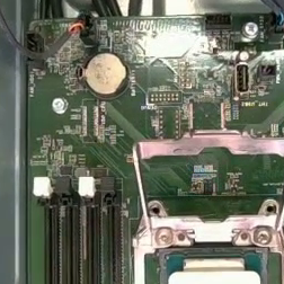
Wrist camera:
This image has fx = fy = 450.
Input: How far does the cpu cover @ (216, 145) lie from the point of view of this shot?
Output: 8.2 in
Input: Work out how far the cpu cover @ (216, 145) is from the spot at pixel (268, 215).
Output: 1.6 in
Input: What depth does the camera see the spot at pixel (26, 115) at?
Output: 9.0 in
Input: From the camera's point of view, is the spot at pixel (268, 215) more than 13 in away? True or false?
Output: false
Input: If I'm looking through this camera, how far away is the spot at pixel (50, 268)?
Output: 8.5 in
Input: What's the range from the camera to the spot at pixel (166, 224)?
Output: 8.2 in
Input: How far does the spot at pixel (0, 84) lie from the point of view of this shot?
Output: 8.1 in
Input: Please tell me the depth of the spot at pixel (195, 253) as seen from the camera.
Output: 8.1 in
